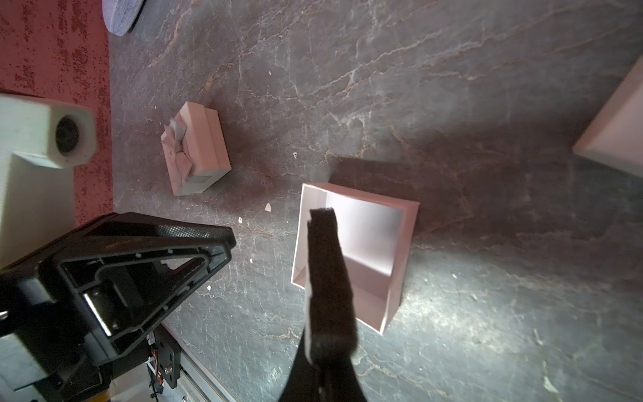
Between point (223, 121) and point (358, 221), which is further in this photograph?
point (223, 121)

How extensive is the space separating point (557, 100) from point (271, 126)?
195 mm

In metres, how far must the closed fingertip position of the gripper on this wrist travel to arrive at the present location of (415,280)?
0.086

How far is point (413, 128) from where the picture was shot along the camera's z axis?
147 mm

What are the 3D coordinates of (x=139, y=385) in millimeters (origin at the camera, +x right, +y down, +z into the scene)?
(-301, 299, 382)

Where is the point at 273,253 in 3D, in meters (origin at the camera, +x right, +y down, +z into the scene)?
(-0.045, 0.053, 0.228)

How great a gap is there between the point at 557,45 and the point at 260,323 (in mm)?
299

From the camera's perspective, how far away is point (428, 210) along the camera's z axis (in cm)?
14.4

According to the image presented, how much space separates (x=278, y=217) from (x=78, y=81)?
2.069 feet

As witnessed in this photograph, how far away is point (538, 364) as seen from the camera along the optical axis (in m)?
0.118

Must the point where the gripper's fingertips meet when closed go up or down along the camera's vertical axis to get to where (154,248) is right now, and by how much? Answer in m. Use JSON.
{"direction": "up", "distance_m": 0.022}

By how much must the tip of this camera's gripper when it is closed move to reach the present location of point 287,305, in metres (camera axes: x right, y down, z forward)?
(-0.030, 0.048, 0.125)

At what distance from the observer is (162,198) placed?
367 millimetres

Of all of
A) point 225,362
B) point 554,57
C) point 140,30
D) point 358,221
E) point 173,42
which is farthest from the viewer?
point 140,30

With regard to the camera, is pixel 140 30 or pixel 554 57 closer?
pixel 554 57

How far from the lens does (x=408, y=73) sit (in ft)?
0.479

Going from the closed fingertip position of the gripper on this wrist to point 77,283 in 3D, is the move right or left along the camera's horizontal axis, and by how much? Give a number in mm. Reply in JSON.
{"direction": "left", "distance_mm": 124}

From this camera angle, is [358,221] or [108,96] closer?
[358,221]

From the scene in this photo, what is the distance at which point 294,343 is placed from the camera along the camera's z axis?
21.9 centimetres

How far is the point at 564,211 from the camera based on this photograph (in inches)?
4.32

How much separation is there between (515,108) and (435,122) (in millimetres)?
37

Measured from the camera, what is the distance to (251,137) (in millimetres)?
237

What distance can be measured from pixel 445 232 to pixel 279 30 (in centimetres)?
20.9

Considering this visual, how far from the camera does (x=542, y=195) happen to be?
0.373ft

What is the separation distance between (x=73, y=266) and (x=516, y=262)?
0.761ft

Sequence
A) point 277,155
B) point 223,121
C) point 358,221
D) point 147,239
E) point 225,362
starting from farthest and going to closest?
1. point 225,362
2. point 223,121
3. point 277,155
4. point 358,221
5. point 147,239

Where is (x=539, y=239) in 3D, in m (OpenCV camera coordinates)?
(0.114, 0.021, 0.115)
